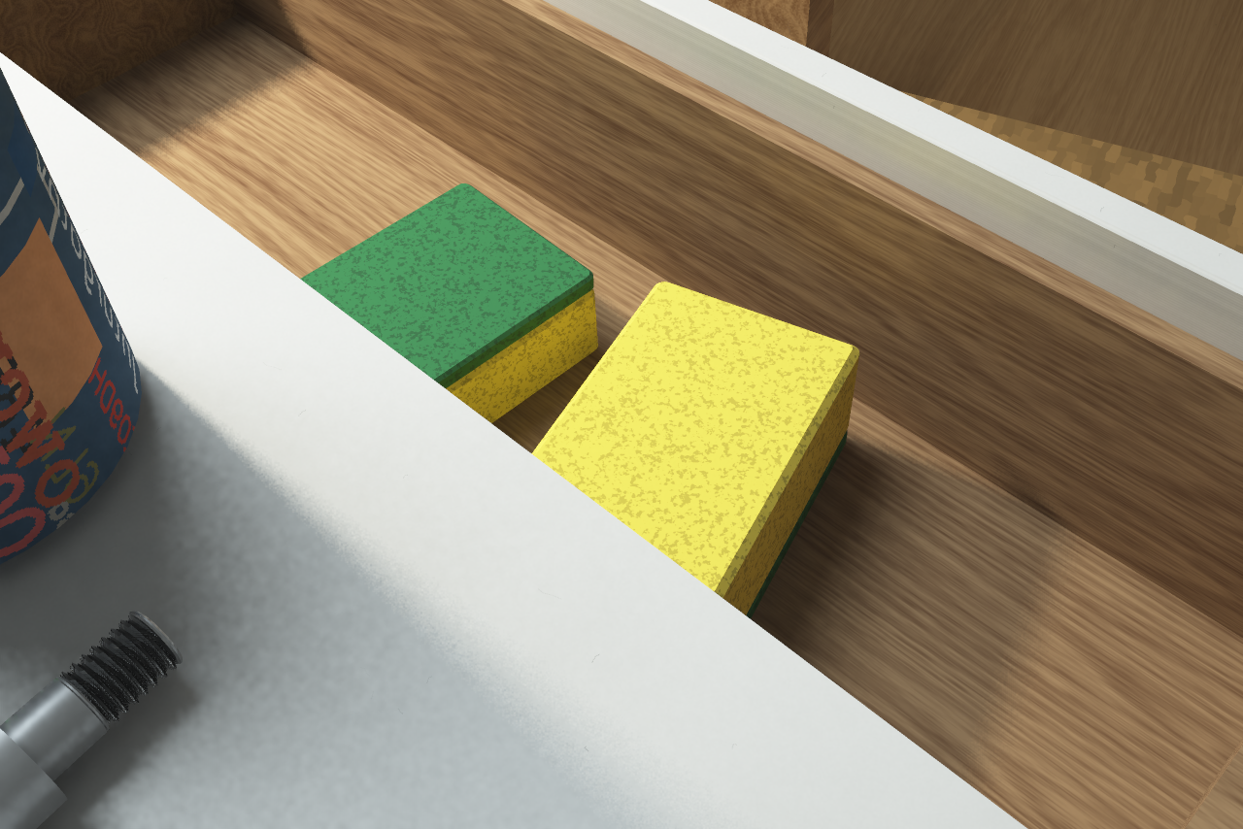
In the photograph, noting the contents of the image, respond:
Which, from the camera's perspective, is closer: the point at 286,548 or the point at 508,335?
the point at 286,548

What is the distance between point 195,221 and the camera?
0.29 m

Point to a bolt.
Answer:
(76, 716)

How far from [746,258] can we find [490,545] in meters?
0.18

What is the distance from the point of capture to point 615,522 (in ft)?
0.76

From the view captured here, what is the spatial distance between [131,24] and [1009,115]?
6.940 ft

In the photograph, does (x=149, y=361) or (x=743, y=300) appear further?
(x=743, y=300)

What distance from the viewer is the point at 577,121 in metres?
0.40

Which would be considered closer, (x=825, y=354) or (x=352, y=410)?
(x=352, y=410)

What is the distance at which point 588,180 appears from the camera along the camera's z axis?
41.8 cm

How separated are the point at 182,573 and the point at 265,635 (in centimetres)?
2.2

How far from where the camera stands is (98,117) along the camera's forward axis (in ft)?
1.60

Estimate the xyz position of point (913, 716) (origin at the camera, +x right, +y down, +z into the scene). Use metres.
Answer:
(0.072, 0.074, 0.317)

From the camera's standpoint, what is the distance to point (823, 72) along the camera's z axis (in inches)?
13.20

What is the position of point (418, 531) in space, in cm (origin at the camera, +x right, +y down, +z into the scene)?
(-3.7, 2.1, 23.3)

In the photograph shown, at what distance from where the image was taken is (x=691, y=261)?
404 mm

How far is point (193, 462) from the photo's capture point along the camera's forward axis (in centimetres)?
24.5

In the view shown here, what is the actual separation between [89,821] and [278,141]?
32.4 cm
